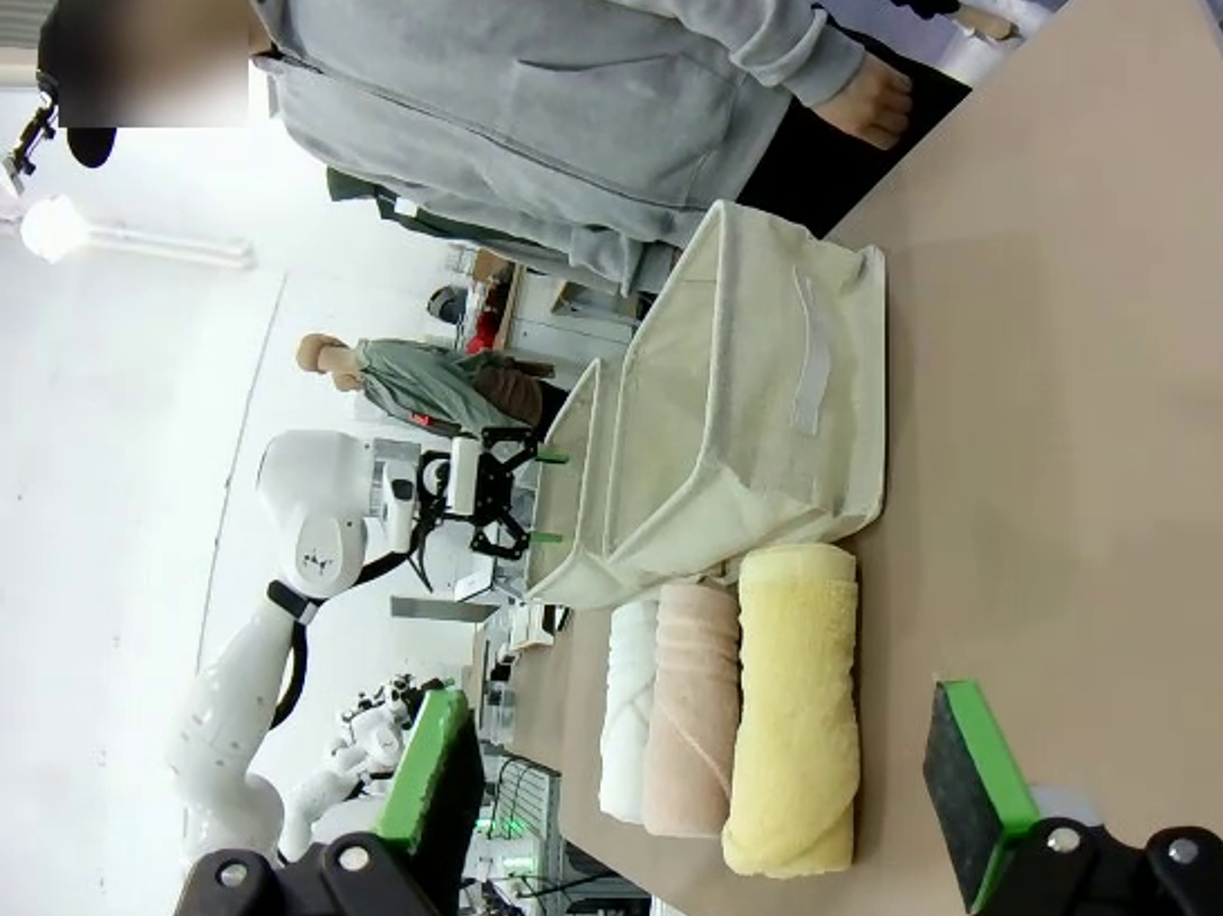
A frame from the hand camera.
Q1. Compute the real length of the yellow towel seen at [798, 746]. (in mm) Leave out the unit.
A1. 210

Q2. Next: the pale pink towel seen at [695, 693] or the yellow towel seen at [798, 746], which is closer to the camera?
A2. yellow towel

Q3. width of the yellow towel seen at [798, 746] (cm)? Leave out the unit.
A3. 7.0

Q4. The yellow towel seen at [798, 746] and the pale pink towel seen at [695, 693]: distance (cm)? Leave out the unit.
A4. 18.3

